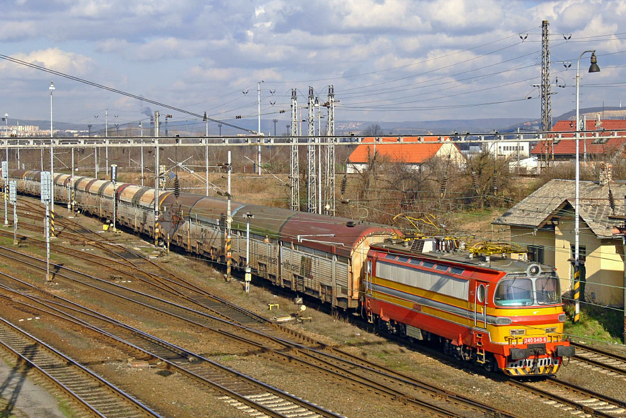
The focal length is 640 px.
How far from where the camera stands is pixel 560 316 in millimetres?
15505

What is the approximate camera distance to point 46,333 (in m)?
19.9

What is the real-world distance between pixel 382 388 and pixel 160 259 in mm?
21223

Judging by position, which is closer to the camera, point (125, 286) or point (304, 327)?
point (304, 327)

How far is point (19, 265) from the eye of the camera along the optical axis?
3151 cm

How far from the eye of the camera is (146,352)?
17658mm

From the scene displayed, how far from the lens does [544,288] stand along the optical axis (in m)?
15.4

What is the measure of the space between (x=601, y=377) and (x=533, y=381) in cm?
198

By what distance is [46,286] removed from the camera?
89.2 feet

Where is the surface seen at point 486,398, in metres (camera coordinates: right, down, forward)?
(3.90, 4.28, 14.36)

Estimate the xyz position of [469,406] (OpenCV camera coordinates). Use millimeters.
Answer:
(3346, 4230, 13646)

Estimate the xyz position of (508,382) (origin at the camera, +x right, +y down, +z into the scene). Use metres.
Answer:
(4.77, 4.24, 15.56)

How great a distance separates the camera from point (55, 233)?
133 ft

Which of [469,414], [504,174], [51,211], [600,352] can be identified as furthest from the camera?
[504,174]

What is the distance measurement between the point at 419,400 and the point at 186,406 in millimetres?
5034

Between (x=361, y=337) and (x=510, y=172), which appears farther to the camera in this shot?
(x=510, y=172)

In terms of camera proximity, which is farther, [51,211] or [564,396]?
[51,211]

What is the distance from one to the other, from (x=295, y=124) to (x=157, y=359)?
26.5 metres

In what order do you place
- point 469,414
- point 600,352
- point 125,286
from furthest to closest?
1. point 125,286
2. point 600,352
3. point 469,414

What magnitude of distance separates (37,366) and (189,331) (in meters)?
5.04

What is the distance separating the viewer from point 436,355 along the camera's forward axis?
17841 millimetres

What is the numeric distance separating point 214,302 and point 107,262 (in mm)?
10306

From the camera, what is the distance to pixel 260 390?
14.9 m
